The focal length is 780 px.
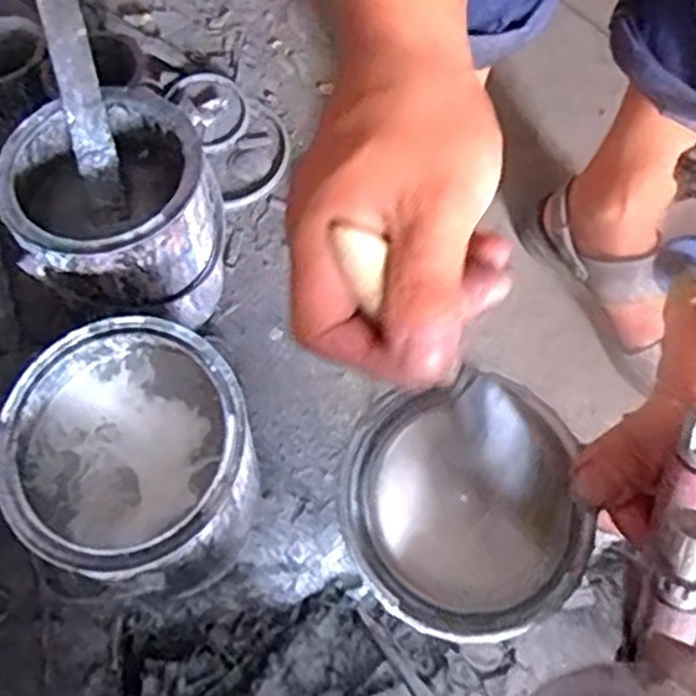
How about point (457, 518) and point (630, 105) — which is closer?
point (457, 518)

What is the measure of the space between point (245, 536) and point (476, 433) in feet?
1.462

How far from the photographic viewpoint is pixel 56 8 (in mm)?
578

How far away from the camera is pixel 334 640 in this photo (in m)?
0.910

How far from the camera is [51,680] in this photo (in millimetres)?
668

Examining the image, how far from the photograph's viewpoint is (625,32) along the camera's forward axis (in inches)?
24.01

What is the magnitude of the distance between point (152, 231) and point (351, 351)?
358 millimetres

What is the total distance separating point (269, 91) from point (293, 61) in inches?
2.45

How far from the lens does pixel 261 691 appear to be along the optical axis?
2.877 ft

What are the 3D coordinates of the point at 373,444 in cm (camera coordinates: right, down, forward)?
(1.0, 3.9, 36.0)

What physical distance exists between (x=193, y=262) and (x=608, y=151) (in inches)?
15.13

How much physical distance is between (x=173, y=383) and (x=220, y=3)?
0.590 meters

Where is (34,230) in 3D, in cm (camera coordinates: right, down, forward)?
(-24.2, -9.1, 58.2)

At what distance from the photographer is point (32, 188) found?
0.680 meters

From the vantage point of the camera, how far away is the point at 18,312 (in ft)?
2.643

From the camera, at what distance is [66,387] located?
604 mm

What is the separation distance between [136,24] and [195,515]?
66.8 cm

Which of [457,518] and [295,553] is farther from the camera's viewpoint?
[295,553]

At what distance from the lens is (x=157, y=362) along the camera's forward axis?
0.621 metres

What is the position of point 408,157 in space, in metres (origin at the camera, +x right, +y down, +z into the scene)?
(0.019, -0.061, 0.244)
